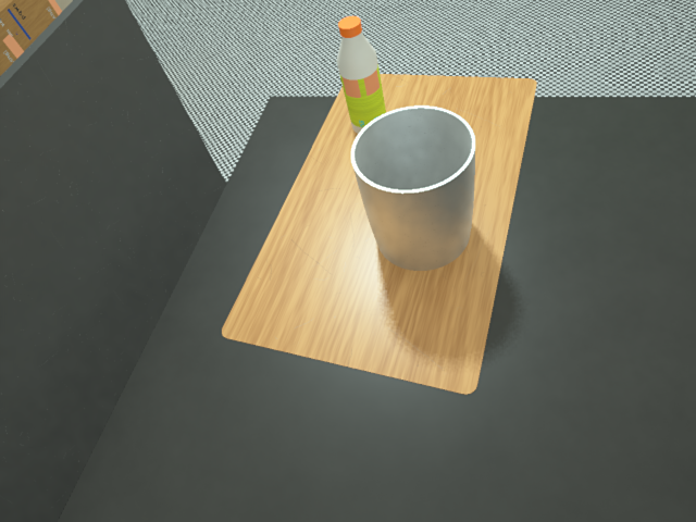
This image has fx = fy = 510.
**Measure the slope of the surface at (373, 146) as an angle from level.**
90 degrees

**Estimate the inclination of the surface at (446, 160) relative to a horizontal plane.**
88 degrees

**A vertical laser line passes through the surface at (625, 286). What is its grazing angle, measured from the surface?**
90 degrees

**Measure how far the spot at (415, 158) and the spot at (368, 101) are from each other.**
15 centimeters

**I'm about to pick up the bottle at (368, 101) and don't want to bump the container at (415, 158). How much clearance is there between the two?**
15 centimeters

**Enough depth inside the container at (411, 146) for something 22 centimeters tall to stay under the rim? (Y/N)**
N

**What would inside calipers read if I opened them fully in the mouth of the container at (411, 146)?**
13 centimeters

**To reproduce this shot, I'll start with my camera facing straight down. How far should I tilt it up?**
37 degrees

